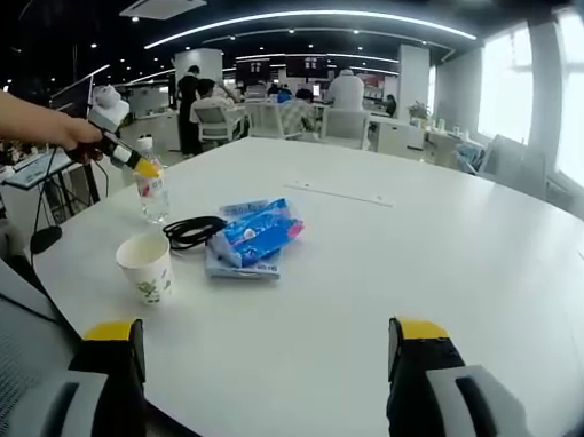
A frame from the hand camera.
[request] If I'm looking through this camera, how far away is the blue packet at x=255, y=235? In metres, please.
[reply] 0.361 m.
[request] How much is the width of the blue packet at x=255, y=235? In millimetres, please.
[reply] 69 mm.
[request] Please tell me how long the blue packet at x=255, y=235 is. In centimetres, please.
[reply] 13.3 cm.
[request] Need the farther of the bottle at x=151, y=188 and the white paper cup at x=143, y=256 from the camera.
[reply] The bottle.
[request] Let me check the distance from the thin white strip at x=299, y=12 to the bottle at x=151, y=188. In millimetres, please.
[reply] 4557 mm.
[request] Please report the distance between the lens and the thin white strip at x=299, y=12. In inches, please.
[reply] 121.4 in.
